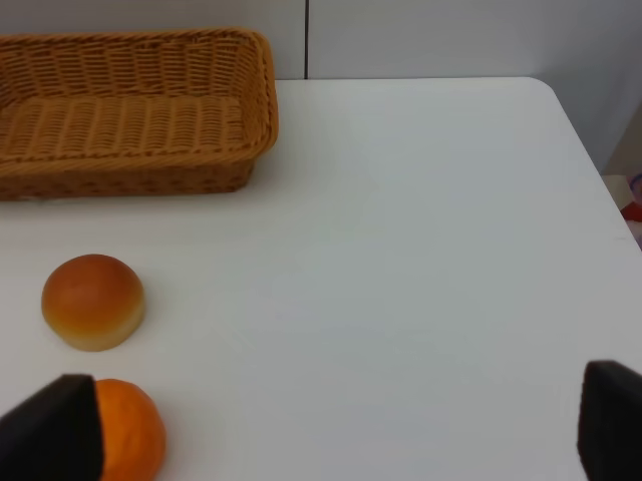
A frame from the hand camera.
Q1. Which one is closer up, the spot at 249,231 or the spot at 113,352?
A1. spot at 113,352

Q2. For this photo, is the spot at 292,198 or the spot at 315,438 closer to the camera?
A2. spot at 315,438

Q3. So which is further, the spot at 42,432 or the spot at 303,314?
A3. spot at 303,314

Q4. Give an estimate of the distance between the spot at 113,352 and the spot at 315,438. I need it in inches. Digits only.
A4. 6.1

